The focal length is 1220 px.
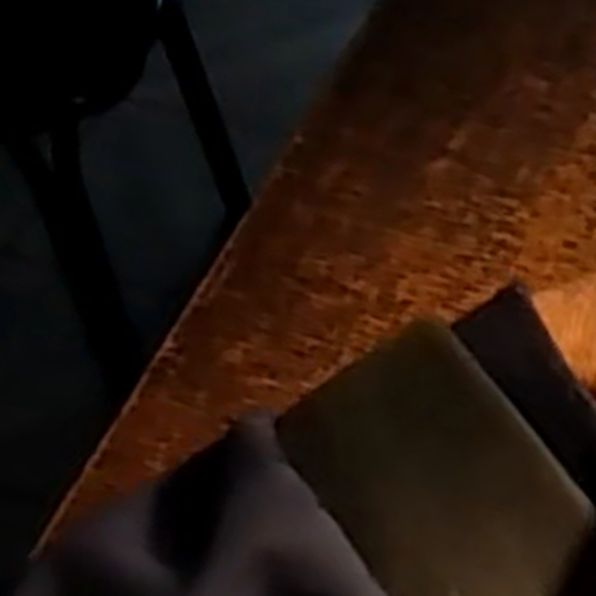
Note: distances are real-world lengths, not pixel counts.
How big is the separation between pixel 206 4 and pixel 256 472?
1.388m

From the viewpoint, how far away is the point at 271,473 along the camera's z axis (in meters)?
0.243

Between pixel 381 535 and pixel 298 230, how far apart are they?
208mm

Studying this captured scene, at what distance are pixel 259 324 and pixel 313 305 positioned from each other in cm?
1.9

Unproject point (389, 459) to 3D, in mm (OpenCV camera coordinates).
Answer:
(18, 32, 243)

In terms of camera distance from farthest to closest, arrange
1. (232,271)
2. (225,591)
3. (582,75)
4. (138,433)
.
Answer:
(582,75) → (232,271) → (138,433) → (225,591)

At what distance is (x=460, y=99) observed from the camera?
476 millimetres

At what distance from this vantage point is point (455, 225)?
0.437m

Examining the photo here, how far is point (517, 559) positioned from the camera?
0.244m

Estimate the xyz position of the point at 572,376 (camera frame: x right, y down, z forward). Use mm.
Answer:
(54, 15, 236)

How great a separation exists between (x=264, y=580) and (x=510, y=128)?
0.273 m

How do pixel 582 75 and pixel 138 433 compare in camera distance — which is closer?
pixel 138 433

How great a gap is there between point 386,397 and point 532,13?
303mm

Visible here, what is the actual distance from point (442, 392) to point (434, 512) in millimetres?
24

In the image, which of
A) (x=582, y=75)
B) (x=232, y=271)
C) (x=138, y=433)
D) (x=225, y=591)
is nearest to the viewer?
(x=225, y=591)

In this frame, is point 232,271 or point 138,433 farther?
point 232,271

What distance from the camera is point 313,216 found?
17.37 inches

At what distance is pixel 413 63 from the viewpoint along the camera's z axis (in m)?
0.489

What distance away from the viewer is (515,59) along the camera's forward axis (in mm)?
487

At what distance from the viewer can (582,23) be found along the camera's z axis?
497mm

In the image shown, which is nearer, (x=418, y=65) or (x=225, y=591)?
(x=225, y=591)

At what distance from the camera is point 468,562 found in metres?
0.241

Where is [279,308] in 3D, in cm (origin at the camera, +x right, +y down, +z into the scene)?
(-0.6, 0.4, 42.0)
